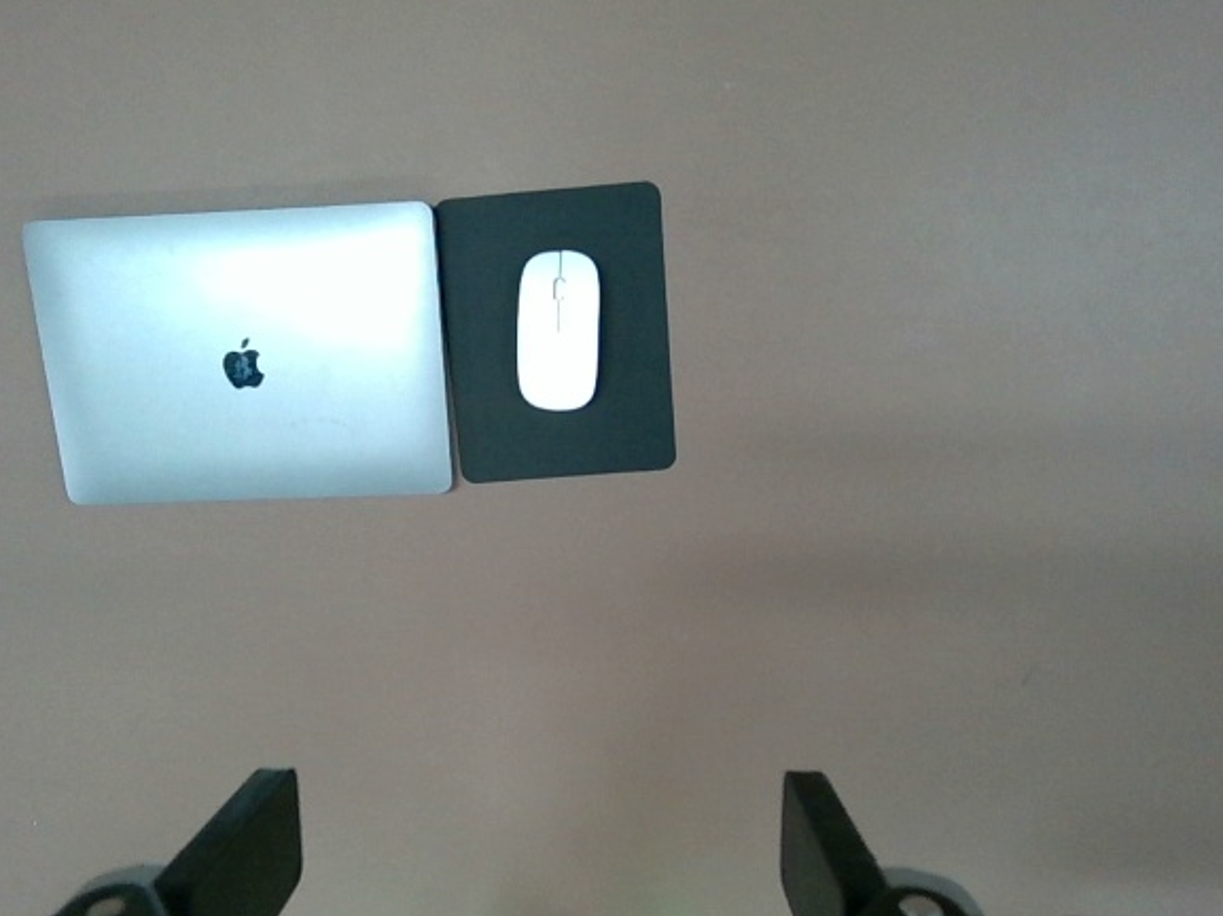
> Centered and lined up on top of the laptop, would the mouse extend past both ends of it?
no
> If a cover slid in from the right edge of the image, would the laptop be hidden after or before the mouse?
after
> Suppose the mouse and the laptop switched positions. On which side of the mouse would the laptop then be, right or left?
right
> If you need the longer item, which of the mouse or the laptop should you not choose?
the mouse
